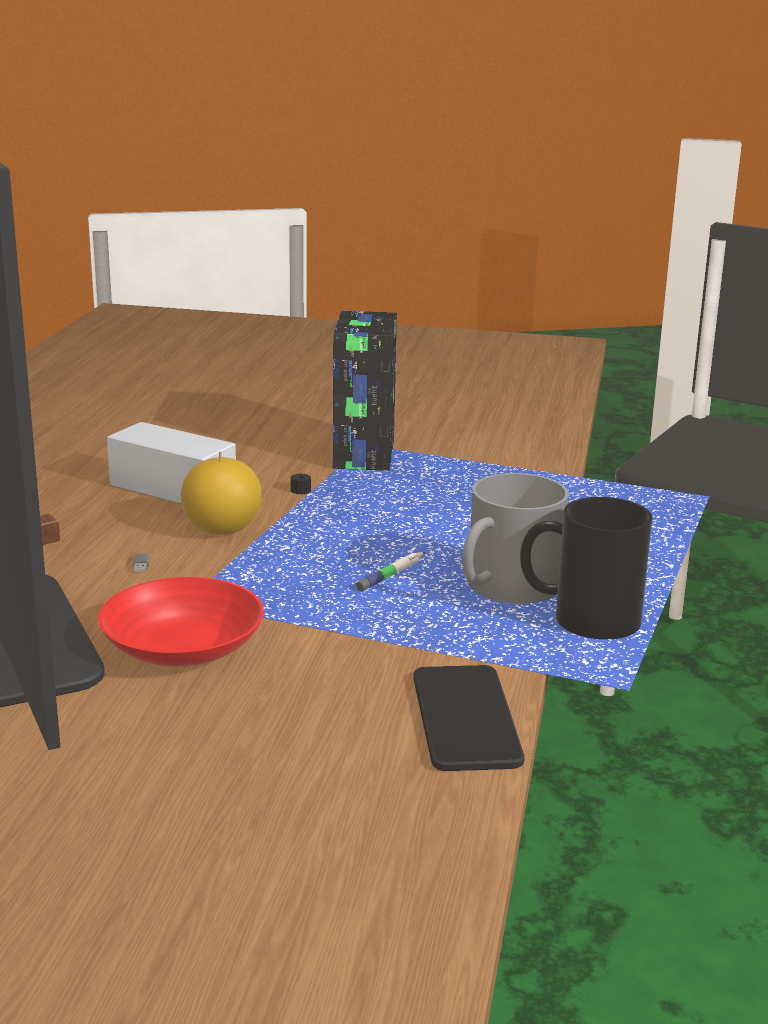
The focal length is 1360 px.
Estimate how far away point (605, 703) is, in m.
2.608
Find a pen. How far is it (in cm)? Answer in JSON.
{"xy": [388, 571], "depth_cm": 131.2}
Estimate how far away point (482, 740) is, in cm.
104.2
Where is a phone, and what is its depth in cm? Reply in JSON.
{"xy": [467, 719], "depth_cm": 107.0}
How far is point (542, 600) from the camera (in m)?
1.279
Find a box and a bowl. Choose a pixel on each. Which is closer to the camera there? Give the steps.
Box: at (364, 390), depth ≈ 154.2 cm
Bowl: at (181, 620), depth ≈ 122.0 cm
Comparison: 122.0 < 154.2
Closer: bowl
